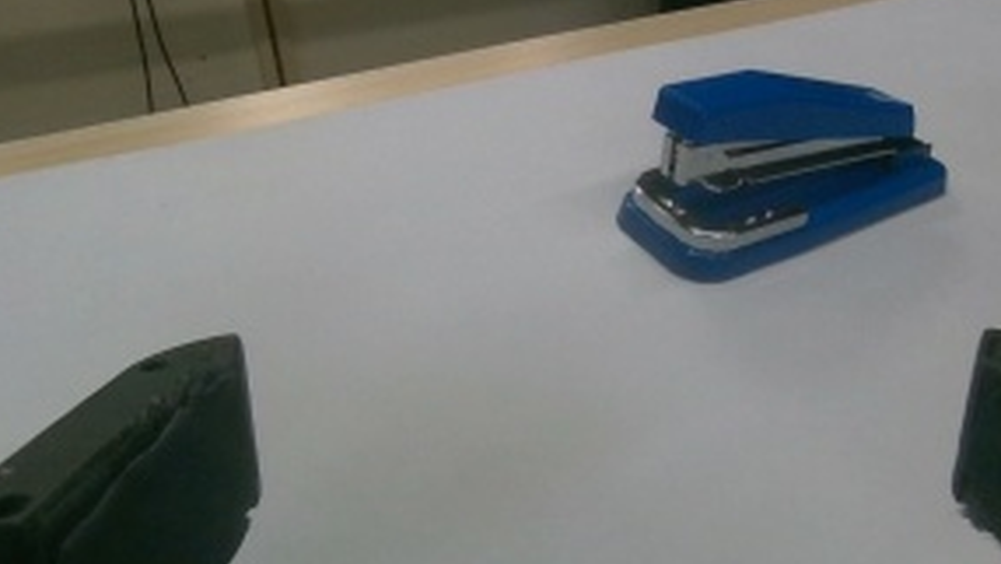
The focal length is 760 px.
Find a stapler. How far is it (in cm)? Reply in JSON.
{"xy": [799, 162], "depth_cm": 27.7}
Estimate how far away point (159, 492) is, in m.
0.07
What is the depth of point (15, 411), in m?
0.22
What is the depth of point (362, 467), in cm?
20.1
